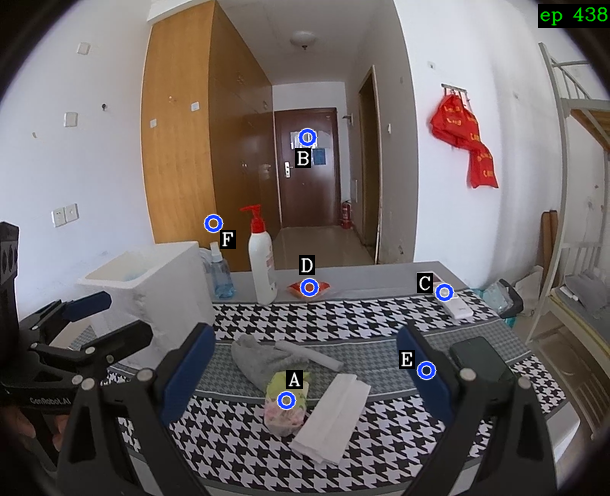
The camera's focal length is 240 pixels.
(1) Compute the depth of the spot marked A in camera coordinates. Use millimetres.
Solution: Approximately 232mm.
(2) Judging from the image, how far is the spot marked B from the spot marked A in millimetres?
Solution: Approximately 3882mm.
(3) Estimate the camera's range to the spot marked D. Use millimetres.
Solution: Roughly 479mm from the viewpoint.
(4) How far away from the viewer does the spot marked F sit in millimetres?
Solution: The camera is 1467mm from the spot marked F.
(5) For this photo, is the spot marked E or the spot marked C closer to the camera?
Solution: The spot marked E is closer.
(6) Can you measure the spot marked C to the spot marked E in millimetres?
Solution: Straight line: 419mm.
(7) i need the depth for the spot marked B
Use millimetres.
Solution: That's 3463mm.
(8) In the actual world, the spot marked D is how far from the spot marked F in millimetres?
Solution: About 1205mm.
